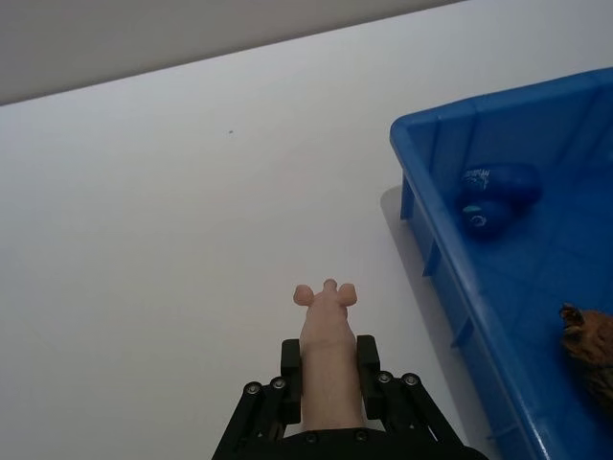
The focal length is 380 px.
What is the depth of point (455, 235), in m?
0.163
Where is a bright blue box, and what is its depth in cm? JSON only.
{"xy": [536, 317], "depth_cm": 20.6}
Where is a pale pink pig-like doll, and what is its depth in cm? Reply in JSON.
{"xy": [328, 359], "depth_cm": 15.9}
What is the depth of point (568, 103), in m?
0.222
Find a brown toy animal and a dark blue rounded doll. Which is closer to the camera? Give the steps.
Brown toy animal: at (589, 346), depth ≈ 17.3 cm
Dark blue rounded doll: at (493, 196), depth ≈ 22.5 cm
Compare the depths: 17.3 < 22.5
Closer to the camera: brown toy animal
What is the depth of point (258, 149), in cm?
32.0
